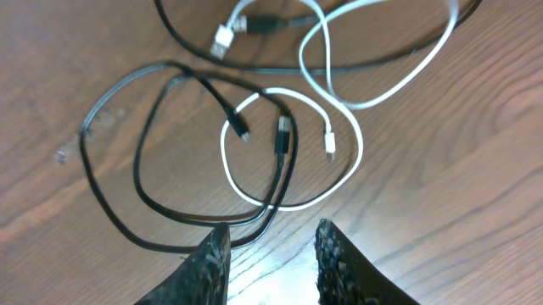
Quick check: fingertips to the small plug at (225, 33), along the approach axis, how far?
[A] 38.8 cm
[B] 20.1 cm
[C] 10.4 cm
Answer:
B
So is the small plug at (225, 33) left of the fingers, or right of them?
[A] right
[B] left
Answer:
B
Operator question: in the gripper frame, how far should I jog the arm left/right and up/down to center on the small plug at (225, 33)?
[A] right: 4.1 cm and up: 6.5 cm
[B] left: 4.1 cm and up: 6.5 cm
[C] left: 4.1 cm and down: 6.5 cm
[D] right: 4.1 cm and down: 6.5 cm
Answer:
B
